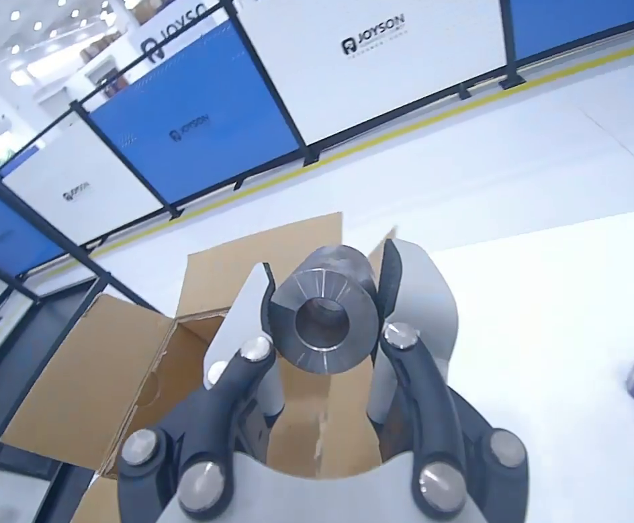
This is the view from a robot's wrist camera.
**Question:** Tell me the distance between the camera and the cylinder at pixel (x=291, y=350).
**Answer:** Roughly 109 millimetres

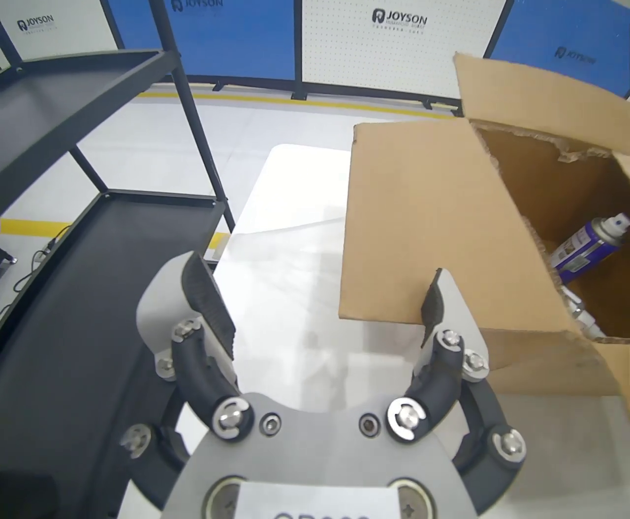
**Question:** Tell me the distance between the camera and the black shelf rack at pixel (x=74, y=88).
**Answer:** Roughly 299 millimetres

